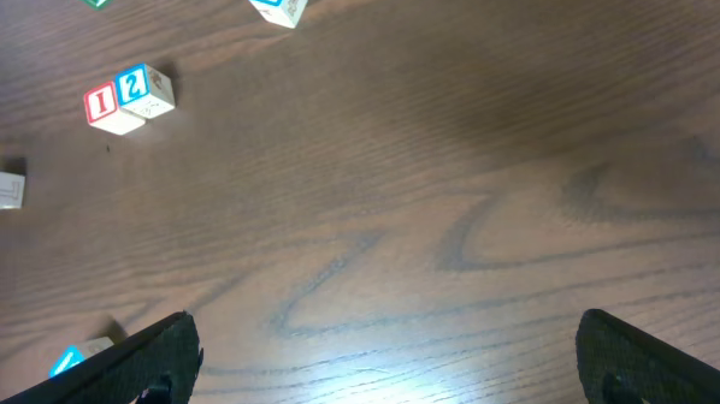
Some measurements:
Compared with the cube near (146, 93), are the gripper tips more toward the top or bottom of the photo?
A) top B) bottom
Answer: B
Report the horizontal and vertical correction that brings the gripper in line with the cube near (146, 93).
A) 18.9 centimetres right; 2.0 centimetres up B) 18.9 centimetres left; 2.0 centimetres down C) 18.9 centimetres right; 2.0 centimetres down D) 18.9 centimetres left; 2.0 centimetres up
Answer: D
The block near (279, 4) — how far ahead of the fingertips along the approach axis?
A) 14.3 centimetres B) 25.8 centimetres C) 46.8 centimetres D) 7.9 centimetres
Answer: B
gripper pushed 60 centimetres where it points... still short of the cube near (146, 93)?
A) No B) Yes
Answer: A
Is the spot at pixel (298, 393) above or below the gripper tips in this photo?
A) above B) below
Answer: B
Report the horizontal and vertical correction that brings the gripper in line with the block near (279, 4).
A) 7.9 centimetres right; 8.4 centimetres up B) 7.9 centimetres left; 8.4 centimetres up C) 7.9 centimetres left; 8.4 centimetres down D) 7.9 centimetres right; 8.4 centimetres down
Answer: B
